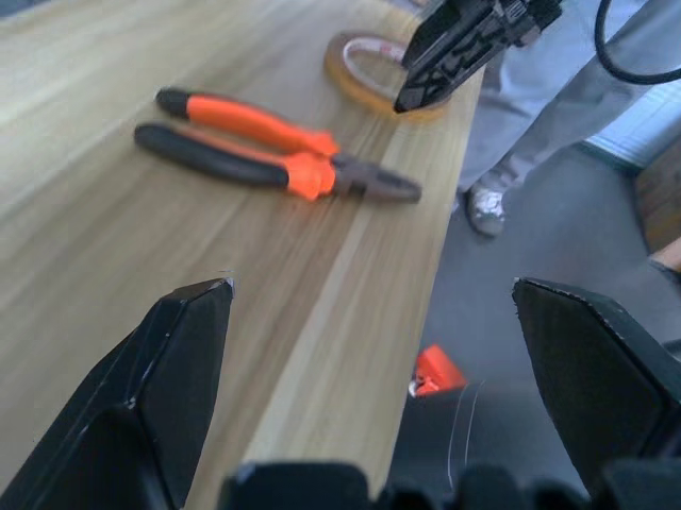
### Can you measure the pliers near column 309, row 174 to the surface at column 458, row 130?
158 millimetres.

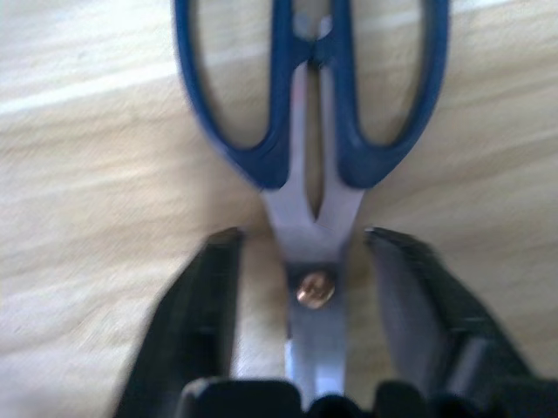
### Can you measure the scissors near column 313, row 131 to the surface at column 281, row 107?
12 millimetres.

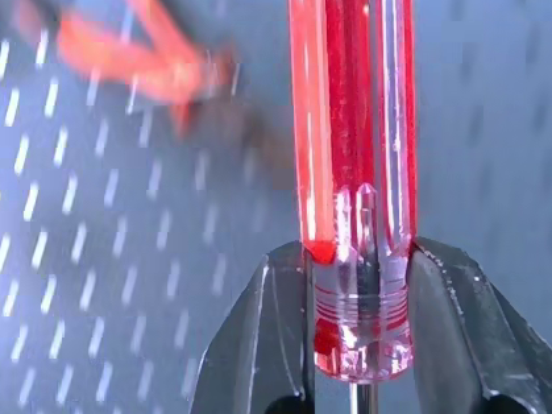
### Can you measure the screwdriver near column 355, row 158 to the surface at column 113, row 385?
192 millimetres.

